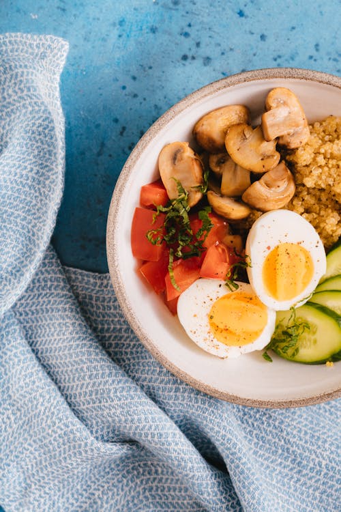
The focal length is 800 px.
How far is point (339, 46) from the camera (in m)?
0.473
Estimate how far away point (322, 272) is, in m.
0.446
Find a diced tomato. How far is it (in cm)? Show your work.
Pixel: (141, 235)
Edges: (144, 208), (147, 260)
Span in pixels = sqrt((147 - 144)^2 + (260 - 208)^2) = 52 px
Physical span: about 2.8 cm
Depth = focal length * physical span / span in pixels = 800 * 2.8 / 52 = 43.1 cm
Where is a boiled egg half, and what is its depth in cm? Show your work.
Pixel: (284, 259)
Edges: (281, 209), (288, 309)
Span in pixels = sqrt((288 - 281)^2 + (309 - 209)^2) = 100 px
Physical span: about 5.6 cm
Depth = focal length * physical span / span in pixels = 800 * 5.6 / 100 = 44.8 cm
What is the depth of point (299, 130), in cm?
42.5
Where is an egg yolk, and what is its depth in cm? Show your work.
Pixel: (237, 318)
Edges: (210, 327), (266, 309)
Span in pixels = sqrt((266 - 210)^2 + (327 - 309)^2) = 59 px
Physical span: about 3.3 cm
Depth = focal length * physical span / span in pixels = 800 * 3.3 / 59 = 44.7 cm
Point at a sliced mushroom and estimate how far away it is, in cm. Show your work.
Pixel: (181, 171)
Edges: (170, 143), (194, 205)
Span in pixels = sqrt((194 - 170)^2 + (205 - 143)^2) = 66 px
Physical span: about 3.5 cm
Depth = focal length * physical span / span in pixels = 800 * 3.5 / 66 = 42.4 cm
